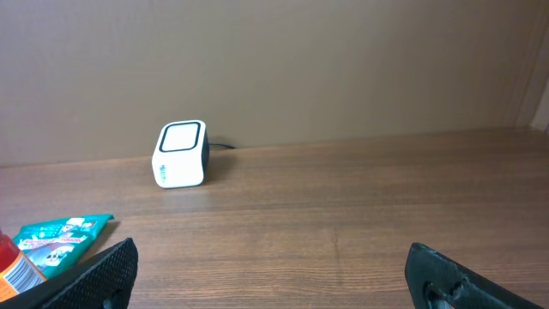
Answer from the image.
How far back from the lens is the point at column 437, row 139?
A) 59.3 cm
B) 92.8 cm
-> A
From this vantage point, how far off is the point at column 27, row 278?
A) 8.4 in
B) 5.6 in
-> A
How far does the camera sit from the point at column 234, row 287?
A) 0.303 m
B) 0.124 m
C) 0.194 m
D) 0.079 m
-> A
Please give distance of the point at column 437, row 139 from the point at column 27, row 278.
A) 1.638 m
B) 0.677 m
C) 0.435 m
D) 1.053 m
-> B
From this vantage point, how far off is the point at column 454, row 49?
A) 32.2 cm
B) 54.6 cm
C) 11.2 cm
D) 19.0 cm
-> B
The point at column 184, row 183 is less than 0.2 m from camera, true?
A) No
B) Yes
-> A
